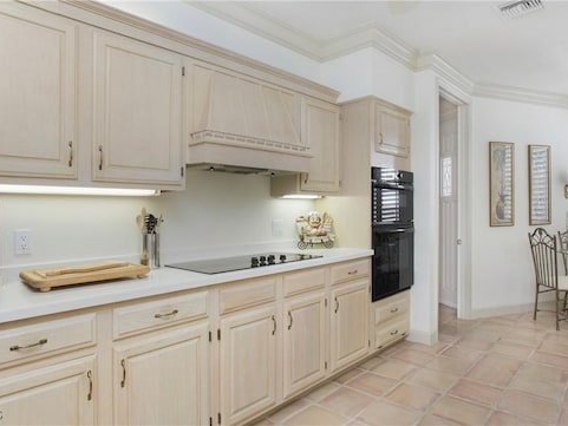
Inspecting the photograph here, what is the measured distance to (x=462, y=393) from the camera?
101 inches

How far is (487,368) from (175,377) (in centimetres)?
246

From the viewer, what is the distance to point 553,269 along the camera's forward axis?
175 inches

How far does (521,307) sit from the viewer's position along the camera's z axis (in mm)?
4543

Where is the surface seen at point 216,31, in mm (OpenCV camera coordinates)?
(-486, -1331, 2810)

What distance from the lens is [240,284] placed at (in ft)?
7.11

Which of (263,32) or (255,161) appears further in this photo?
(263,32)

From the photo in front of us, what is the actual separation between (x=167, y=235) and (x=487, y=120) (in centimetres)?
394

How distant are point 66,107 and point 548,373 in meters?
3.68

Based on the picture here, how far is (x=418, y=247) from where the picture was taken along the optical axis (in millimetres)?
3591

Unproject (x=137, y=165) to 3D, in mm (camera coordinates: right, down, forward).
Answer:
(-776, -253, 2083)

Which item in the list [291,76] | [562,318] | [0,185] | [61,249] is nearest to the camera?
[0,185]

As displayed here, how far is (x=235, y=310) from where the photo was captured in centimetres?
215

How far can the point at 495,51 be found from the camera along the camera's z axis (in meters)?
3.47

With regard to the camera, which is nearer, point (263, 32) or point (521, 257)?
point (263, 32)

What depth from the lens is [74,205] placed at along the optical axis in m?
2.16

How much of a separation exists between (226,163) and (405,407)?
6.33 ft

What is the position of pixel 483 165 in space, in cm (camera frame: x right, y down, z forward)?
(241, -57, 440)

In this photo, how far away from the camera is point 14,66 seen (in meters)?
1.72

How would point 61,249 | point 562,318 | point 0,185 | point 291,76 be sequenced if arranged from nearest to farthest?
1. point 0,185
2. point 61,249
3. point 291,76
4. point 562,318

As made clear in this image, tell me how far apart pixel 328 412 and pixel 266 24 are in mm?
2864

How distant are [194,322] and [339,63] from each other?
258 centimetres

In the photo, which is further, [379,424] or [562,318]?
[562,318]
